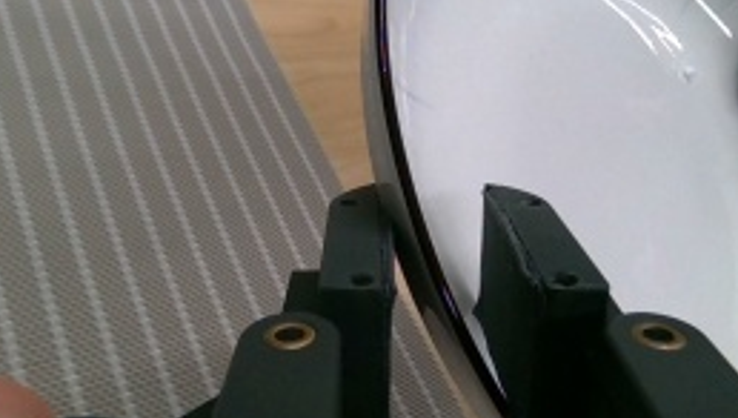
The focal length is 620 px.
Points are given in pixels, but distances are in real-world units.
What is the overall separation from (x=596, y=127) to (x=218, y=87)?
0.562 feet

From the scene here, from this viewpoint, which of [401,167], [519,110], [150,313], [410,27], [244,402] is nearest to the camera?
[244,402]

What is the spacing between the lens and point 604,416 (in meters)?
0.070

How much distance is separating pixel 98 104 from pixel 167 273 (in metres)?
0.077

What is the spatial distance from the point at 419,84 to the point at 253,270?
0.121 m

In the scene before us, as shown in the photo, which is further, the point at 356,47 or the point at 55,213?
the point at 356,47

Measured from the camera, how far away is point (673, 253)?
0.168 meters

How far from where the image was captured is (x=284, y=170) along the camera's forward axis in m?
0.268

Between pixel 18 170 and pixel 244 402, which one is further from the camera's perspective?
pixel 18 170

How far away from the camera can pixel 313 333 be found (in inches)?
2.73

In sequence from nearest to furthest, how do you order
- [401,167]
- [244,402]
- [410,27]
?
[244,402] → [401,167] → [410,27]

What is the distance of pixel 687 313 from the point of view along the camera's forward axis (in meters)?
0.162

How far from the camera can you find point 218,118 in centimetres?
26.8

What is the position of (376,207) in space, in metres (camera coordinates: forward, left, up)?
(0.100, -0.001, 0.000)

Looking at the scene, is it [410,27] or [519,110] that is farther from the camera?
[519,110]

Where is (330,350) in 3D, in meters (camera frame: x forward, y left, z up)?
(0.066, 0.004, -0.015)

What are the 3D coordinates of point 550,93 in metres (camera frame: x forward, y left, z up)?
(0.167, -0.049, 0.031)

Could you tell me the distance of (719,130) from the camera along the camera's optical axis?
0.616ft

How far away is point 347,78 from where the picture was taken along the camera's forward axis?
12.89 inches

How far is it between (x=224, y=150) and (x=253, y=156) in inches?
0.48

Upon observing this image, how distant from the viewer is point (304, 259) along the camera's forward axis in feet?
0.808

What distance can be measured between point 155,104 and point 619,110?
17.8cm

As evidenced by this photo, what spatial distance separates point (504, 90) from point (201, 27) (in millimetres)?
187
